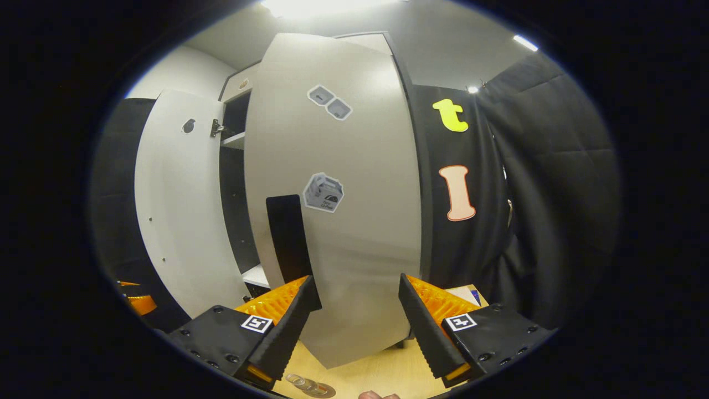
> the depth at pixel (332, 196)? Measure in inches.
Around 11.2 inches.
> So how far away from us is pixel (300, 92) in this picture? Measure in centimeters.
Around 26.5 centimeters.
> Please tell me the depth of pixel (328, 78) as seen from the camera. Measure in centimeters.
Around 25.9 centimeters.
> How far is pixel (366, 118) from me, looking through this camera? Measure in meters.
Around 0.268 meters.
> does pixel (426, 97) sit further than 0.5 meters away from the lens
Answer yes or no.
Yes.
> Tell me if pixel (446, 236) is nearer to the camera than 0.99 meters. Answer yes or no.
Yes.
